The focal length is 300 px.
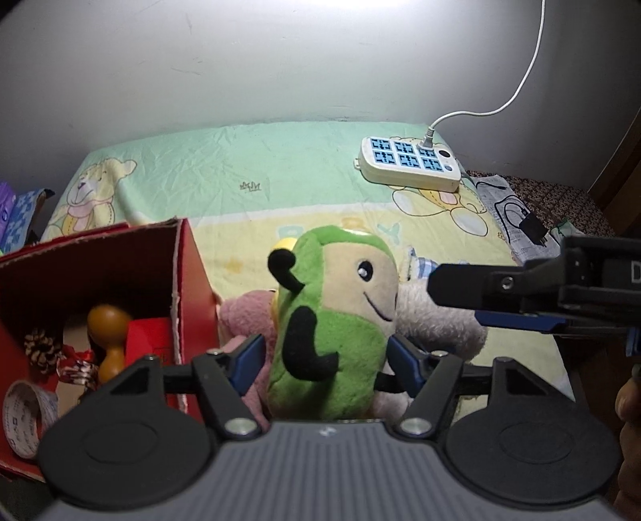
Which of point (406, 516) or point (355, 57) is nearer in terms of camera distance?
point (406, 516)

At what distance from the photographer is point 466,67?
487 mm

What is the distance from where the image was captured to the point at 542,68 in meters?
0.47

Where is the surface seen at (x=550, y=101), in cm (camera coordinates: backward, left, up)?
(-55.7, -60.4, 45.3)

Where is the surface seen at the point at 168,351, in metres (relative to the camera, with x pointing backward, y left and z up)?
(-0.225, 0.142, -0.074)

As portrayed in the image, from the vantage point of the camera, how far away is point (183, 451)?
0.05 m

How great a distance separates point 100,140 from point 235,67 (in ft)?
1.07

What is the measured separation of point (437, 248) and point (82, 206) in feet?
1.85

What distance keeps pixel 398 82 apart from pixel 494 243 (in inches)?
14.52

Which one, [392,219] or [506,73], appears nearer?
[392,219]

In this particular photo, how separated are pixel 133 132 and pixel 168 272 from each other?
0.44 metres

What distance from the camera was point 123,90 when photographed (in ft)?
1.26

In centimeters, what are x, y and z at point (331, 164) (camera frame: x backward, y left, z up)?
(-46.9, -0.1, 16.7)

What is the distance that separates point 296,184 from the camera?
1.423ft

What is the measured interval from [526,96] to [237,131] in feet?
2.30

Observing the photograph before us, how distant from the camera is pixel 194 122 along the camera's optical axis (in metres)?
0.50

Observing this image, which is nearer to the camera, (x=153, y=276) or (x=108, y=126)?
(x=153, y=276)

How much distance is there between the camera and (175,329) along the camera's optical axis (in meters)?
0.15

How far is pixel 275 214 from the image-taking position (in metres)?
0.40

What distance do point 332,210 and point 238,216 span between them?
0.427ft

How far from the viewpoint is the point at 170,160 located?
1.457 ft

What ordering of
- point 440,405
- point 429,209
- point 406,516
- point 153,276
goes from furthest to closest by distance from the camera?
point 429,209
point 153,276
point 440,405
point 406,516

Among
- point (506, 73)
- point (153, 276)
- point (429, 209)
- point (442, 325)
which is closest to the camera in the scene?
point (442, 325)
